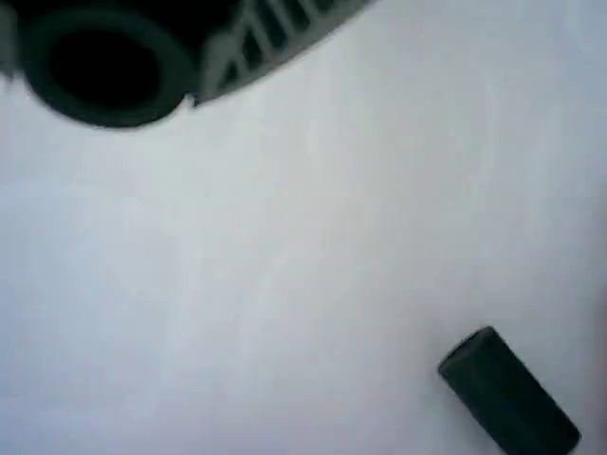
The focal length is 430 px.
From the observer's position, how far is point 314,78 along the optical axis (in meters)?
0.23

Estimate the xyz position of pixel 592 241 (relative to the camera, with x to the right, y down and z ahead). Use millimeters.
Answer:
(165, 11, 242)

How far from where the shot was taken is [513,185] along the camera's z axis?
23.8cm

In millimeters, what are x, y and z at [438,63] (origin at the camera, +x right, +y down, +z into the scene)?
(74, -83, 227)

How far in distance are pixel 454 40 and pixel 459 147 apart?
5.5 centimetres

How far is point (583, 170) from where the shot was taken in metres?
0.23

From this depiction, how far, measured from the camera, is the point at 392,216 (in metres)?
0.25

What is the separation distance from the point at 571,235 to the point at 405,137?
108 mm

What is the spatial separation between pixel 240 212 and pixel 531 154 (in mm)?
163

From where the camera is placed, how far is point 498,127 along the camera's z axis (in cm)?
23.2

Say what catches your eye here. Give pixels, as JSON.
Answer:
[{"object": "black sleeve", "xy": [100, 66]}]

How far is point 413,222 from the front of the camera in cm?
24.6

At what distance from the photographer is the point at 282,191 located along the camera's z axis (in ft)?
0.81

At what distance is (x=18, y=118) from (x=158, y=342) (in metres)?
0.15

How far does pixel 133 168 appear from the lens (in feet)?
0.81
